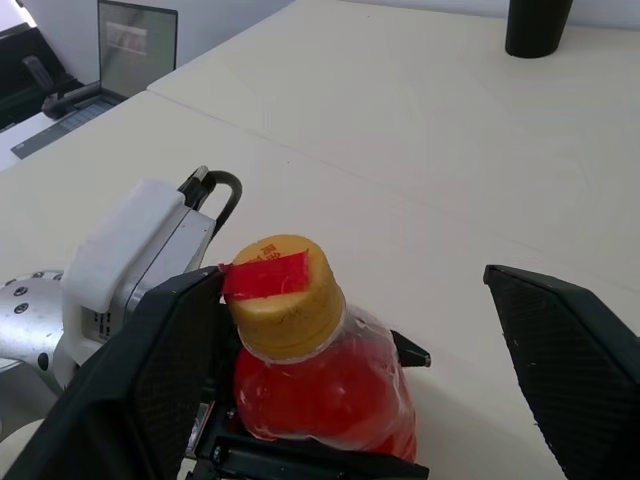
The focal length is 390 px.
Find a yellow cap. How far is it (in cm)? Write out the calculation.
Location: (287, 325)
Endpoints: (234, 319), (332, 275)
Size in the image = √((332 − 234)² + (319 − 275)²) = 107 px
Actual size ≈ 2.7 cm
Distance = focal length × actual size / size in the image = 390 × 2.7 / 107 = 9.8 cm
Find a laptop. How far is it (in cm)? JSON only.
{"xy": [136, 34], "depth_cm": 87.8}
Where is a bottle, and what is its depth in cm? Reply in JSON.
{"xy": [321, 377], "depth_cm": 11.2}
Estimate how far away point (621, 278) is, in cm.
25.8
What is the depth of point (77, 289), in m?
0.11
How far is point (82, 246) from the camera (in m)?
0.12
